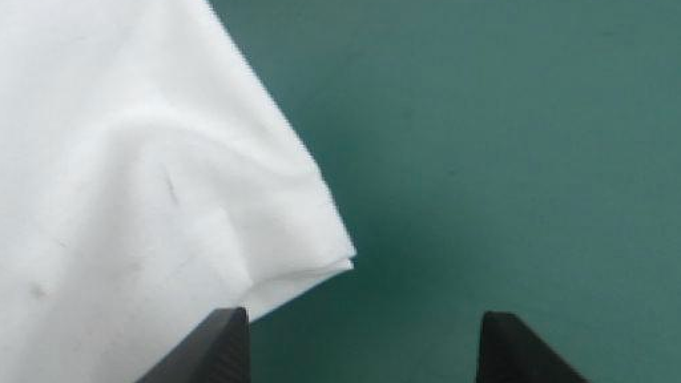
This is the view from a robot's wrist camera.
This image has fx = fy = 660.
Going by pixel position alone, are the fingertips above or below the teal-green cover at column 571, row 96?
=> below
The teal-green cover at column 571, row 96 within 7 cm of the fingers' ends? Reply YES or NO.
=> NO
